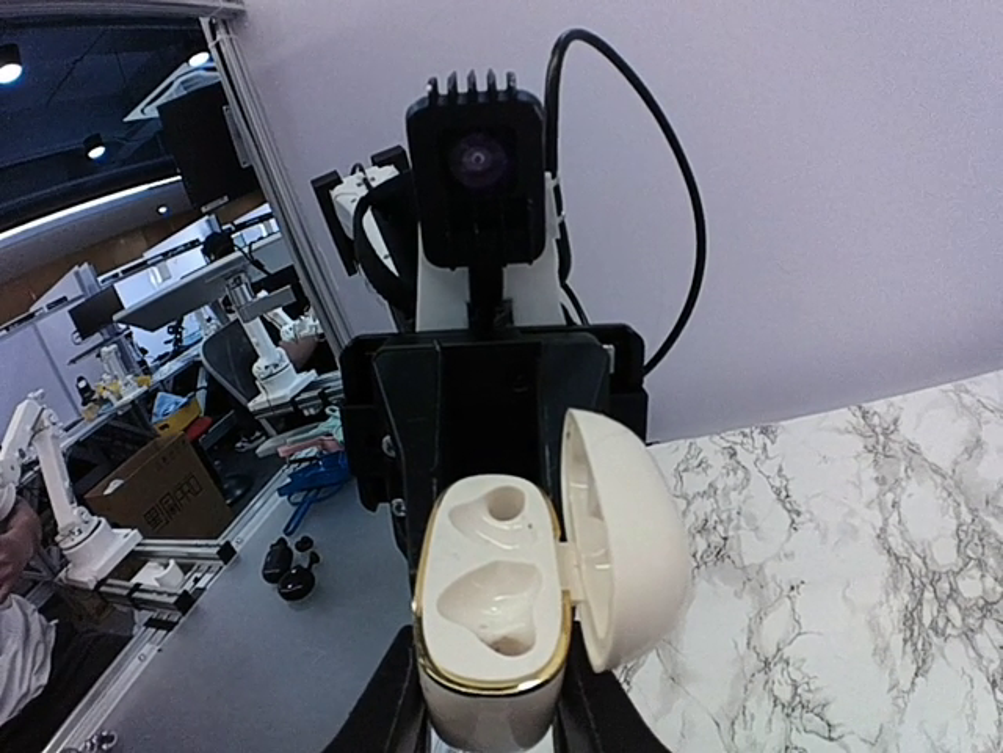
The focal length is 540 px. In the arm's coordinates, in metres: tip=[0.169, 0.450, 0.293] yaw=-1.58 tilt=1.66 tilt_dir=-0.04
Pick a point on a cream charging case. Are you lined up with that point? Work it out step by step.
Cream charging case: at (503, 587)
Going straight down, the gripper lands at: (494, 647)
Error right in the image ≈ 0.008 m
Error up in the image ≈ -0.005 m, ignoring height (the point only appears above the landing spot because of the viewpoint)
Image right, in the arm's axes = (cos(yaw), sin(yaw)) = (cos(-1.58), sin(-1.58)) = (-0.009, -1.000)
Image up, in the arm's axes = (-sin(yaw), cos(yaw)) = (1.000, -0.009)
Move = error right × image right + error up × image up = 0.008 × (-0.009, -1.000) + (-0.005) × (1.000, -0.009) = (-0.005, -0.008) m
Target = tip + move = (0.169, 0.450) + (-0.005, -0.008) = (0.164, 0.442) m
Distance to move = √((-0.005)² + (-0.008)²) = 0.009 m
Lined up (within 0.02 m)? 0.009 < 0.02, so yes
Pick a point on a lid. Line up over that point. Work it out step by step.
Lid: at (624, 532)
Going straight down, the gripper lands at: (494, 647)
Error right in the image ≈ 0.028 m
Error up in the image ≈ -0.009 m, ignoring height (the point only appears above the landing spot because of the viewpoint)
Image right, in the arm's axes = (cos(yaw), sin(yaw)) = (cos(-1.58), sin(-1.58)) = (-0.009, -1.000)
Image up, in the arm's axes = (-sin(yaw), cos(yaw)) = (1.000, -0.009)
Move = error right × image right + error up × image up = 0.028 × (-0.009, -1.000) + (-0.009) × (1.000, -0.009) = (-0.009, -0.028) m
Target = tip + move = (0.169, 0.450) + (-0.009, -0.028) = (0.160, 0.422) m
Distance to move = √((-0.009)² + (-0.028)²) = 0.029 m
Lined up before moving (within 0.02 m)? 0.029 ≥ 0.02, so no
